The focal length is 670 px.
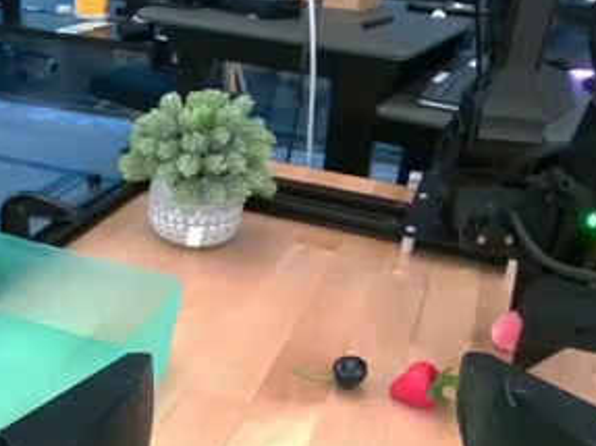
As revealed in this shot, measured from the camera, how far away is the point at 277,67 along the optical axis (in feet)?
3.66

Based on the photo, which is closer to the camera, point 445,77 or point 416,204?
point 416,204

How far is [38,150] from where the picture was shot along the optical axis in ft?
11.42

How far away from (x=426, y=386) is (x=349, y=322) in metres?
0.12

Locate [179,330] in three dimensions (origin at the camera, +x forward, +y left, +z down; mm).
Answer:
(529, 96, 87)

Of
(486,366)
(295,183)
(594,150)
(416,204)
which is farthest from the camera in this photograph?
(295,183)

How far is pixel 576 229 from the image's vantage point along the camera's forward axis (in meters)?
0.48

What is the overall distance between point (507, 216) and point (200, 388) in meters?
0.25

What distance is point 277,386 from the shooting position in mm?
479

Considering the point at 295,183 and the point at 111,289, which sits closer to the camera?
the point at 111,289

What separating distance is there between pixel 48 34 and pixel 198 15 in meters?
1.27

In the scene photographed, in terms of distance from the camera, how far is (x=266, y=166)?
662 mm

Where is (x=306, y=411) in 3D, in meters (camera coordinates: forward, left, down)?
(0.459, -0.005, 0.131)

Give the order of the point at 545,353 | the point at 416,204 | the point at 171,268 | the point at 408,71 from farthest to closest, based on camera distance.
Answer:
the point at 408,71, the point at 416,204, the point at 171,268, the point at 545,353

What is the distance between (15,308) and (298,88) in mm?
714

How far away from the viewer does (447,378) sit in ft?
1.57

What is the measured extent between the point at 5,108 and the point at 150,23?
3.26 metres

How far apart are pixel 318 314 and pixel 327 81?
628 mm

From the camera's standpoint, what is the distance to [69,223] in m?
0.65

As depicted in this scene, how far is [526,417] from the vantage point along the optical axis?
0.08 meters

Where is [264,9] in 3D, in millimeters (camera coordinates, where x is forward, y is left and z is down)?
(1193, 61, -369)

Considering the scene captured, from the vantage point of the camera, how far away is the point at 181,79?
48.16 inches

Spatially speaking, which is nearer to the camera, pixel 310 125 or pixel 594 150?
pixel 594 150
